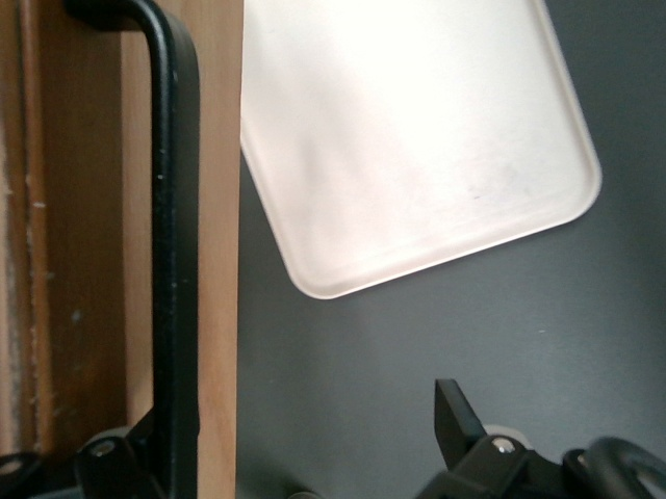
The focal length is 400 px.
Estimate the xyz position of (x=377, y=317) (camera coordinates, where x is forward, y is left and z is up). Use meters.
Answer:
(0.371, -0.036, -0.062)

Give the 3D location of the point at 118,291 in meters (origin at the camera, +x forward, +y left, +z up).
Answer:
(0.127, 0.070, -0.013)

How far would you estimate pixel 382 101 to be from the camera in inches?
13.69

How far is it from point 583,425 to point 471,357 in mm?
109

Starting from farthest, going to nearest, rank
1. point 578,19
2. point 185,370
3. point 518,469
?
point 578,19 > point 185,370 > point 518,469

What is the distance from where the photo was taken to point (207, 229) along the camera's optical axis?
15.8 centimetres

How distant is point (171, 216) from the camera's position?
9.7cm

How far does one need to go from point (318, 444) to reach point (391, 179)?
0.882ft

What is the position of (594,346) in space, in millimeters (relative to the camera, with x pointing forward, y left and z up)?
(334, -216, -81)

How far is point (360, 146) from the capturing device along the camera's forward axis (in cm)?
35.6

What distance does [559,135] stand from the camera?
0.322 m

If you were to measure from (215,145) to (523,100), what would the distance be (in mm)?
270

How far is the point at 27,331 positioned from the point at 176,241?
4.3cm

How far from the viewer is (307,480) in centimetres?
40.6

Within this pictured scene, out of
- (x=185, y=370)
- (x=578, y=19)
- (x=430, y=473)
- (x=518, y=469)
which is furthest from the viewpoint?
(x=430, y=473)

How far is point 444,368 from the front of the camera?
14.29 inches

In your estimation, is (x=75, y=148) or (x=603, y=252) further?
(x=603, y=252)

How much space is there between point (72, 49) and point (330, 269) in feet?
0.941

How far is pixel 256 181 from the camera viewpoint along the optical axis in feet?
1.246

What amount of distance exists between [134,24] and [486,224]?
0.987 ft

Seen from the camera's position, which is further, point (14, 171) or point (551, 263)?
point (551, 263)

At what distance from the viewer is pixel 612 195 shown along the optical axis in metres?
0.319

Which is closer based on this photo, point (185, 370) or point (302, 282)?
point (185, 370)
